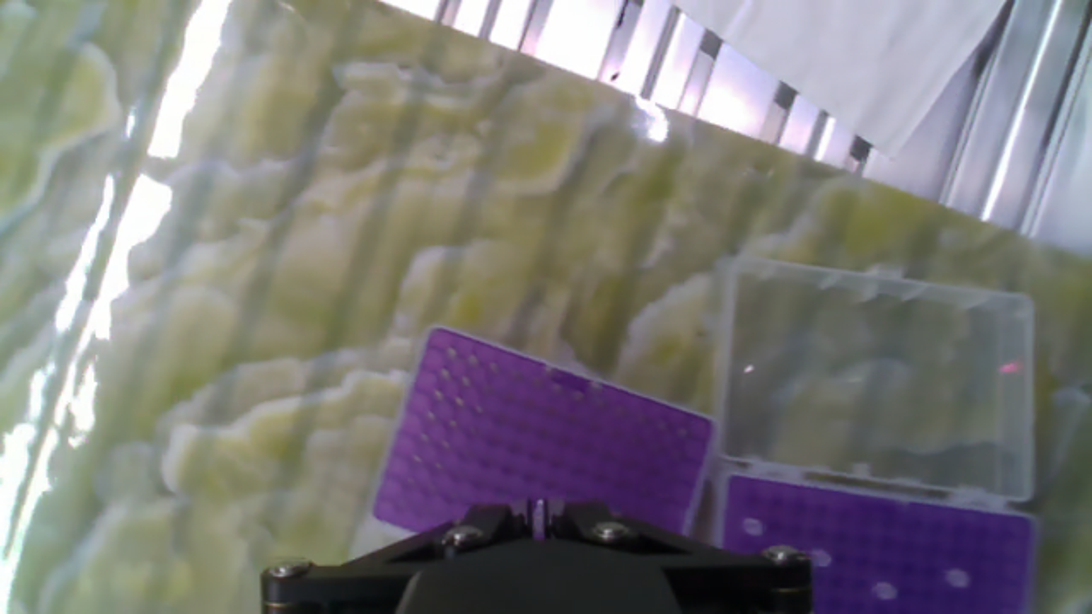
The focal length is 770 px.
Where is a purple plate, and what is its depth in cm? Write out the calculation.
Pixel: (879, 544)
Edges: (724, 536), (1032, 579)
Apparent span = √((1032 − 724)² + (579 − 536)²) = 311 px
True span ≈ 12.0 cm
Distance from the camera = focal length × true span / apparent span = 770 × 12.0 / 311 = 29.7 cm
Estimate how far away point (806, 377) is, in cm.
34.9
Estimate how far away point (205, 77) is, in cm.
35.7
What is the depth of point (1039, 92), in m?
0.35
